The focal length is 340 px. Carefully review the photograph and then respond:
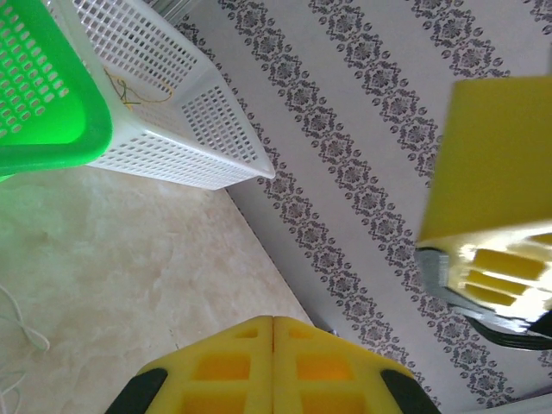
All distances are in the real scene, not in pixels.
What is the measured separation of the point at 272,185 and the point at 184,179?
25.5 cm

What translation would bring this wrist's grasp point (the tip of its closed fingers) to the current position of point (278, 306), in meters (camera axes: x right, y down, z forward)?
(0.012, 0.123, 0.457)

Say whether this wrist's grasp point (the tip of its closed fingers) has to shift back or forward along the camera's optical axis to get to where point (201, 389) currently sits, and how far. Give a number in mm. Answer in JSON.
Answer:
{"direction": "back", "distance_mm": 35}

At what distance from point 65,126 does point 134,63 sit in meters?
0.315

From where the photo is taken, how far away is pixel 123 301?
0.302 meters

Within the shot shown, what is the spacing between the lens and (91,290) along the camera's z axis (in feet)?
0.920

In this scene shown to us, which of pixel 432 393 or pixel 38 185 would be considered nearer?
pixel 38 185

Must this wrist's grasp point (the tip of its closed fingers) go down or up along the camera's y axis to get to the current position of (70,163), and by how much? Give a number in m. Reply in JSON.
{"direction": "up", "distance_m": 0.063}

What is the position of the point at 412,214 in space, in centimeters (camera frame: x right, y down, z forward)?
(26.6, 0.8, 63.1)

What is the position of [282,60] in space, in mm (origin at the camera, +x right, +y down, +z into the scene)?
(23, -285, 646)

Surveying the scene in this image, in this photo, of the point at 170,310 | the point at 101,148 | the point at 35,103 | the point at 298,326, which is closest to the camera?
the point at 298,326

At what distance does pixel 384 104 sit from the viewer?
613mm

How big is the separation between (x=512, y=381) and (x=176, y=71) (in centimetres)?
83.9

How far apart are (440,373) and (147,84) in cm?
76.3

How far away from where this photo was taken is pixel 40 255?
259mm

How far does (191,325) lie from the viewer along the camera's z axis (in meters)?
0.356

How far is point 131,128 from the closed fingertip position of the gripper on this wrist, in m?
0.240

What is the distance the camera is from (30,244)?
10.10 inches

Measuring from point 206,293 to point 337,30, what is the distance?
0.513 meters

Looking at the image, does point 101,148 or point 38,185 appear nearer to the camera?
point 101,148

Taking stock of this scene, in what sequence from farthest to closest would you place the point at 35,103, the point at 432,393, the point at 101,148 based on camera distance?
1. the point at 432,393
2. the point at 35,103
3. the point at 101,148

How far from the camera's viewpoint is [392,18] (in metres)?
0.585

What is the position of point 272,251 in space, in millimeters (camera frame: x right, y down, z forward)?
(4, 87, 712)

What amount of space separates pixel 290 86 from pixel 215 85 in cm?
14.4

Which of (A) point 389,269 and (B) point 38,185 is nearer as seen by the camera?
(B) point 38,185

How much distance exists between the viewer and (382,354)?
68.8 centimetres

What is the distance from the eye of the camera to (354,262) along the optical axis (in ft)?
2.209
